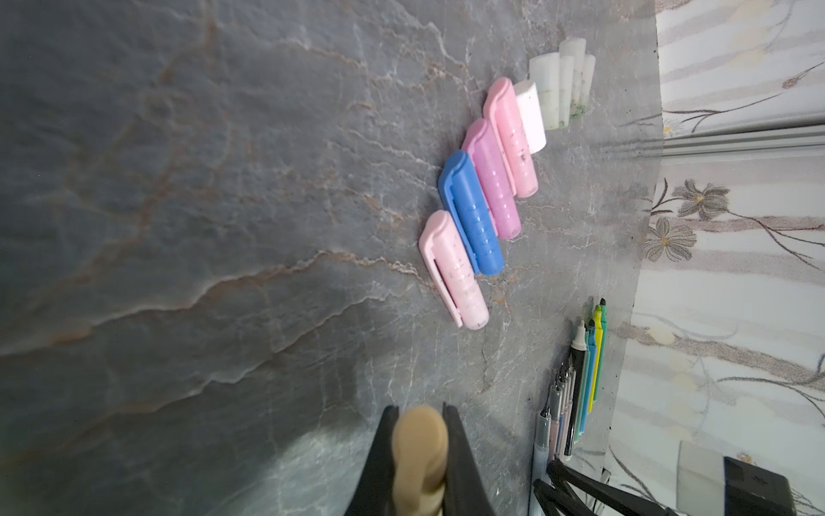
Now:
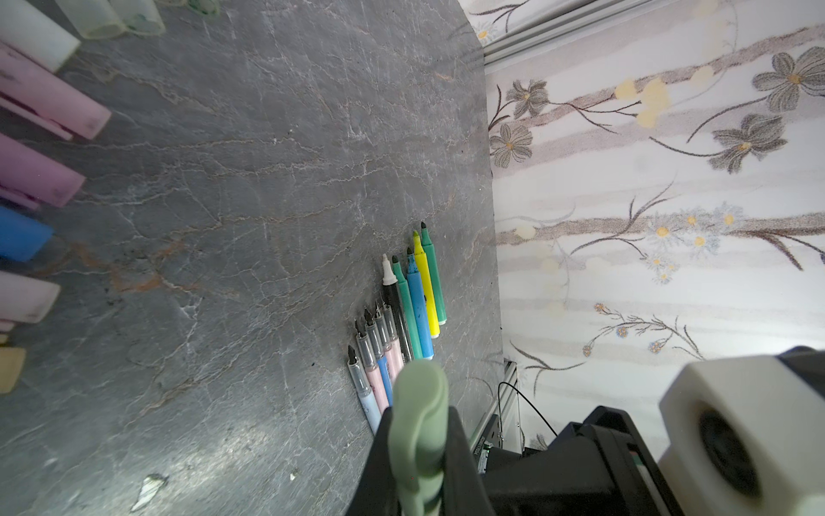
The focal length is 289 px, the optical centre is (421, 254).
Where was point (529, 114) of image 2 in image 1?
[698, 216]
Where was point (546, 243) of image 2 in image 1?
[686, 357]
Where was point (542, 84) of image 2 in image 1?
[722, 191]
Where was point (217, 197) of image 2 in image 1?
[532, 244]
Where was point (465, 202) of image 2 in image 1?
[622, 287]
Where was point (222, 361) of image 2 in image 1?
[501, 372]
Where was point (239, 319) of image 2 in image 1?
[515, 342]
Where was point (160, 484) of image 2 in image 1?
hidden
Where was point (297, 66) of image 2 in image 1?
[583, 151]
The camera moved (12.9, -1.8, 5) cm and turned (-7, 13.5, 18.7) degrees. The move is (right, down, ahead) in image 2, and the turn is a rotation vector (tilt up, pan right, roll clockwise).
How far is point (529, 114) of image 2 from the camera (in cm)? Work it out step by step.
Match in image 1: (698, 216)
Lens distortion: small, but non-square pixels can throw off triangulation
Depth ≈ 69.3 cm
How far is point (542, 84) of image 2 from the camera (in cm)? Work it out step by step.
Match in image 1: (722, 191)
Lens distortion: small, but non-square pixels can throw off triangulation
Depth ≈ 67.6 cm
